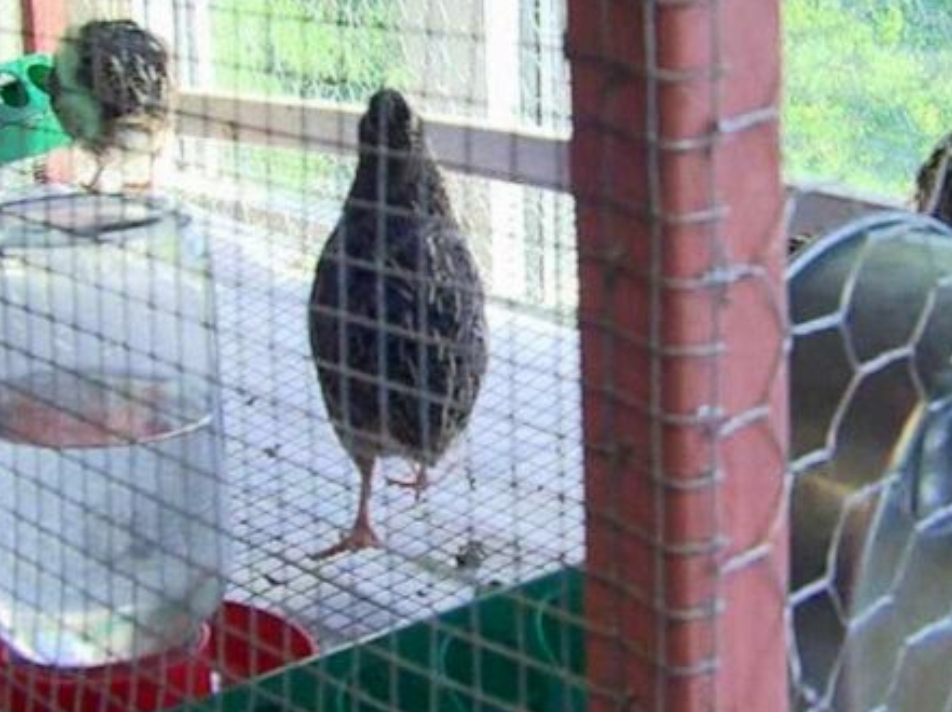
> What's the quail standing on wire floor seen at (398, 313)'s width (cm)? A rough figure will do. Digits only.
7
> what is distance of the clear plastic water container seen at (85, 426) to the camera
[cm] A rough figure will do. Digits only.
101
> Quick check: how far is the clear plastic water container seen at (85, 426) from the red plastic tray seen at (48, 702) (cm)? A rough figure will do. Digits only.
10
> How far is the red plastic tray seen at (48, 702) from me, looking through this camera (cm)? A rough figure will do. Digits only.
100
